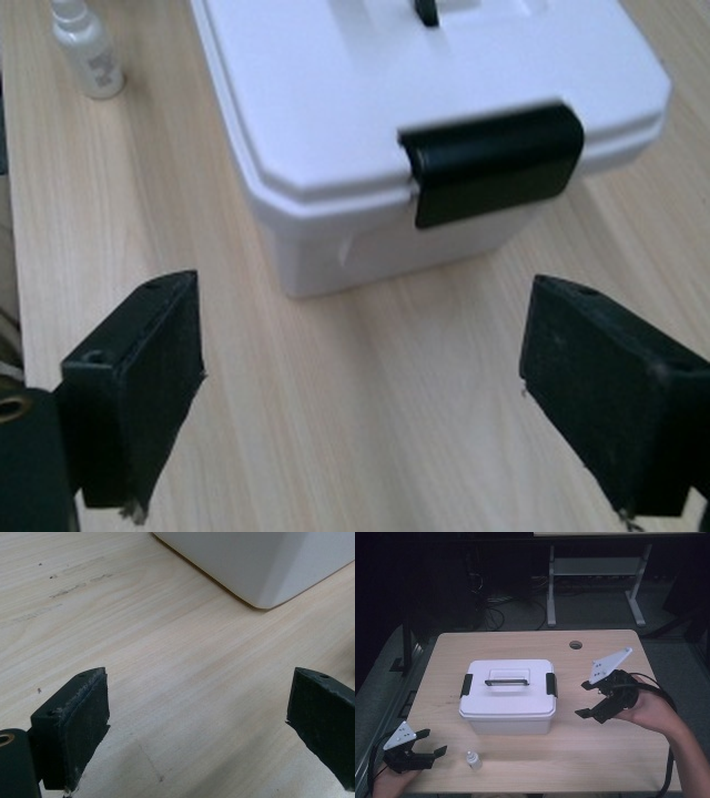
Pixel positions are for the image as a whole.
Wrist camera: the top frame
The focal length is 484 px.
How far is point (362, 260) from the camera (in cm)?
26.0
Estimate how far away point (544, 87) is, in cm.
18.8
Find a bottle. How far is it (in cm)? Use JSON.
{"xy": [87, 52], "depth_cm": 30.4}
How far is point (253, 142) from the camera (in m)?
0.169
